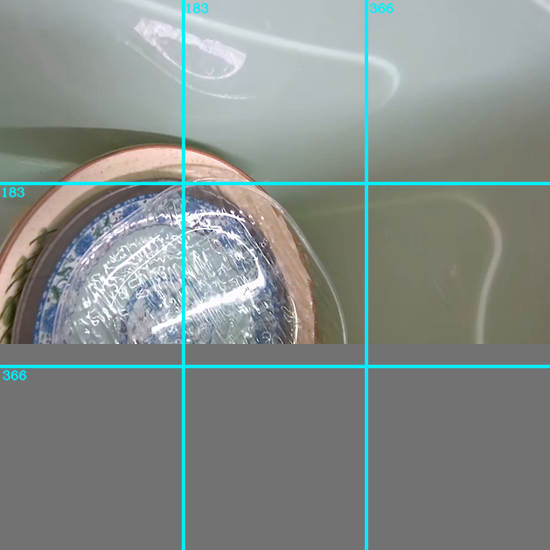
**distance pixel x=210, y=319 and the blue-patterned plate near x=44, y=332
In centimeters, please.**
9.2

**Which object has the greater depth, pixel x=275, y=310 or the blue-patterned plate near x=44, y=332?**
pixel x=275, y=310

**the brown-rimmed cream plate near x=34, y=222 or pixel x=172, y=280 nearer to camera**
brown-rimmed cream plate near x=34, y=222

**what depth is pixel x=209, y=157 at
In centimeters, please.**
19.8

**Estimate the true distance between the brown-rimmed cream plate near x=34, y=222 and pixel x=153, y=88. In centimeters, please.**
7.6

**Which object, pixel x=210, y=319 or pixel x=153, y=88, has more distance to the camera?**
pixel x=210, y=319

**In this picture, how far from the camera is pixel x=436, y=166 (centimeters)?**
20.0

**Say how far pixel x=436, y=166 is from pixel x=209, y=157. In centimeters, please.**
11.0

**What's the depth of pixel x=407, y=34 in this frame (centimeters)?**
14.4

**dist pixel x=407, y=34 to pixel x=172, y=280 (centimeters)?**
14.7

